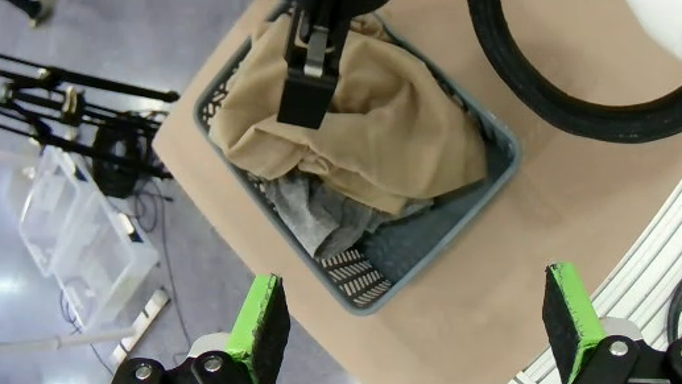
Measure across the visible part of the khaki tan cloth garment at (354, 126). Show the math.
Physical span ≈ 14.4 cm
Opposite edges: (337, 189), (379, 39)
Span in pixels = √((379 - 337)² + (189 - 39)²) = 156 px
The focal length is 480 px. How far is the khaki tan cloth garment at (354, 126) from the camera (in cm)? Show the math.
Distance = focal length × physical span / span in pixels = 480 × 14.4 / 156 = 44.3 cm
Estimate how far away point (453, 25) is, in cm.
57.6
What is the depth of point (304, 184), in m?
0.459
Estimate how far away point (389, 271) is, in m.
0.540
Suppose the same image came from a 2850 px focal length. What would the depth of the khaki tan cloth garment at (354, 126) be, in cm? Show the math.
Distance = focal length × physical span / span in pixels = 2850 × 14.4 / 156 = 263.1 cm
